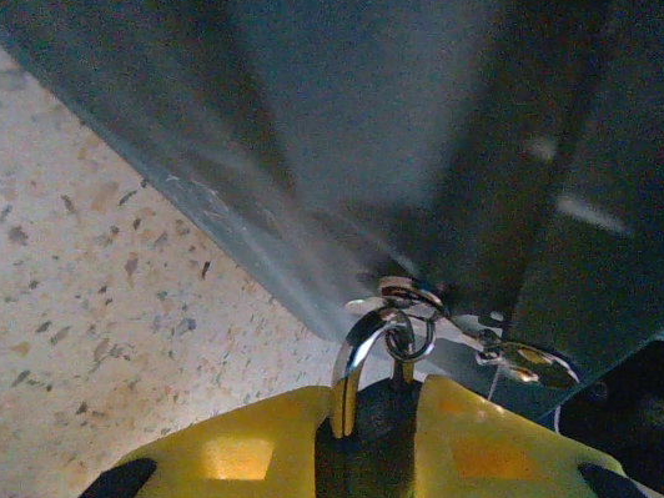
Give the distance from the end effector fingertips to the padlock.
1.8 centimeters.
